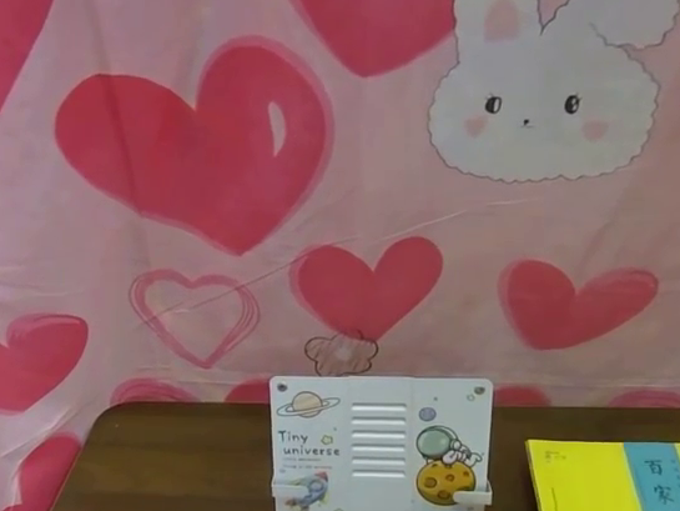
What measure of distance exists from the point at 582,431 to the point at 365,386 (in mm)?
323

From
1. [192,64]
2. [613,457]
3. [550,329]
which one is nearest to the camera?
[192,64]

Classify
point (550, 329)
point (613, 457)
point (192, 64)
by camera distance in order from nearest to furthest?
point (192, 64), point (613, 457), point (550, 329)

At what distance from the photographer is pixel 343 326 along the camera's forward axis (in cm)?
65.4

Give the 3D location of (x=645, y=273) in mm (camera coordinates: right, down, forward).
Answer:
(302, 22, 593)

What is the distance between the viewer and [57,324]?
0.57 m

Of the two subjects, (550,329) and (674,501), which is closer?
(674,501)

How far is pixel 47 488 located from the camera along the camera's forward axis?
632mm

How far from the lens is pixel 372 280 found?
2.018ft

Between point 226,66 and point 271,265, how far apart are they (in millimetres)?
216

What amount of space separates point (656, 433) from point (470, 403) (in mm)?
314

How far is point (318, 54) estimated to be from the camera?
0.48 metres

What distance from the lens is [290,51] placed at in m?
0.49

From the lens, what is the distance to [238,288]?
0.62 meters

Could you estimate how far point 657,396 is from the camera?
708 mm

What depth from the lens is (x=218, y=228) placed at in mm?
588

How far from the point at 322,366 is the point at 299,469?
0.16 m

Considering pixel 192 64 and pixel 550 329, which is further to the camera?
pixel 550 329

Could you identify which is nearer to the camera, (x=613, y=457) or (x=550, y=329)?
(x=613, y=457)

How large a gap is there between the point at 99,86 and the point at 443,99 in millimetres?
278

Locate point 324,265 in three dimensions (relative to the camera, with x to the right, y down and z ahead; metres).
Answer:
(-0.017, 0.013, 0.608)

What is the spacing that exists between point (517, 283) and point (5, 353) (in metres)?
0.53

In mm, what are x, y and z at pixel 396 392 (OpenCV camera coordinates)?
(53, 144, 538)
